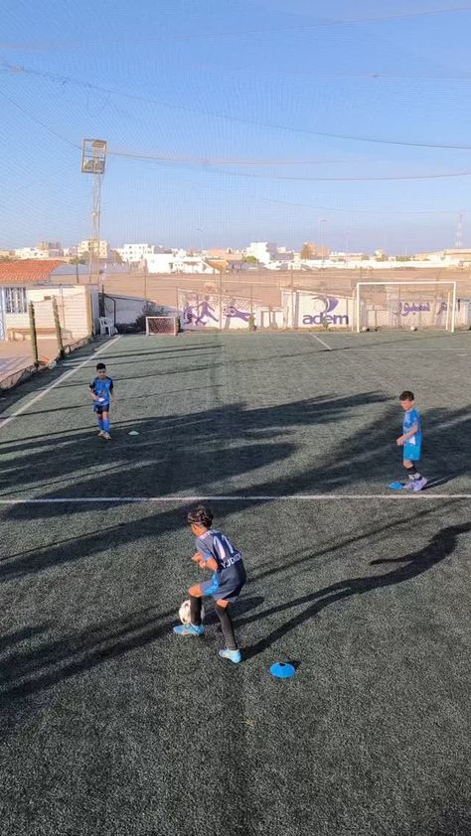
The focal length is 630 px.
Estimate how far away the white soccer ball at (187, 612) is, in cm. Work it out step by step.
Edges: (178, 612), (204, 612)
Physical size ≈ 27.1 cm
Apparent size = 204 − 178 = 26 px
Depth = focal length × physical size ÷ apparent size = 630 × 27.1 ÷ 26 = 656.7 cm
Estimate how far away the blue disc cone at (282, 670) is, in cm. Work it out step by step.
Edges: (269, 669), (295, 672)
Physical size ≈ 24.0 cm
Apparent size = √((295 − 269)² + (672 − 669)²) = 26 px
Depth = focal length × physical size ÷ apparent size = 630 × 24.0 ÷ 26 = 581.5 cm
